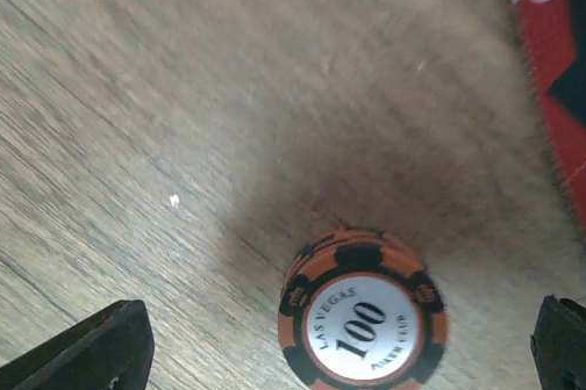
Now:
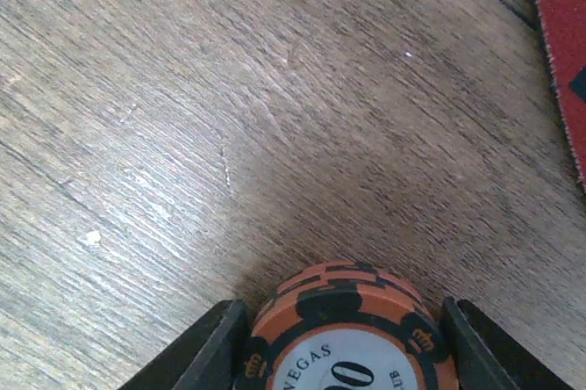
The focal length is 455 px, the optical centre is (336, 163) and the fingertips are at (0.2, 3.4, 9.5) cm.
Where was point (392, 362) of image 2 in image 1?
[400, 308]
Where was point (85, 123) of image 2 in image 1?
[175, 112]
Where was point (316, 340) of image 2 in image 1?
[346, 283]
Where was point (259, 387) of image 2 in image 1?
[298, 313]
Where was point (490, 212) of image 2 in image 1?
[484, 192]
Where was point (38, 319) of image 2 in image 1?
[128, 263]
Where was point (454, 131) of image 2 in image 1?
[456, 126]
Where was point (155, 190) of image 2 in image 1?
[222, 165]
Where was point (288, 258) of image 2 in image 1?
[322, 222]
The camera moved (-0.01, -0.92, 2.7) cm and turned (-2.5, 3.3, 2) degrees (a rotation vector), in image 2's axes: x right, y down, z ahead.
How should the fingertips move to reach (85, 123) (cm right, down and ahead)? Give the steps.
Same point in image 1: (175, 112)
Lens distortion: small
Corrected for the turn = (175, 112) rotated by (2.5, -3.3, -2) degrees = (142, 97)
Disparity in x = 142 - 85 = 57 px
Pixels from centre = 142 - 336 = -194 px
Depth = (focal length * move right - pixels from centre * move ahead) / disparity = (455 * (-0.01) - (-194) * 2.7) / 57 = (-4.55 - (-523.8)) / 57 = 519.25 / 57 = 9.1 cm
Right of the camera = (x - centre x) * depth / focal length = (85 - 336) * 9.1 / 455 = -5.0 cm
Down from the camera = (y - centre y) * depth / focal length = (123 - 163) * 9.1 / 455 = -0.8 cm
Offset = (right, down, depth) - fingertips = (-5.0, -0.8, 9.1) - (0.2, 3.4, 9.5) = (-5.2, -4.2, -0.4) cm
Between the fingers? no
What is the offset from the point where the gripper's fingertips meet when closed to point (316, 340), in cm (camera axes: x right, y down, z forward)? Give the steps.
Same point in image 1: (346, 283)
Lens distortion: small
Corrected for the turn = (346, 283) rotated by (2.5, -3.3, -2) degrees = (324, 262)
Disparity in y = 262 - 340 = -78 px
Pixels from centre = 262 - 163 = 99 px
Depth = (focal length * move down - pixels from centre * move ahead) / disparity = (455 * (-0.92) - 99 * 2.7) / (-78) = (-418.6 - 267.3) / (-78) = -685.9 / (-78) = 8.8 cm
Right of the camera = (x - centre x) * depth / focal length = (316 - 336) * 8.8 / 455 = -0.4 cm
Down from the camera = (y - centre y) * depth / focal length = (340 - 163) * 8.8 / 455 = 3.4 cm
Offset = (right, down, depth) - fingertips = (-0.4, 3.4, 8.8) - (0.2, 3.4, 9.5) = (-0.6, 0.0, -0.7) cm
Between the fingers? yes
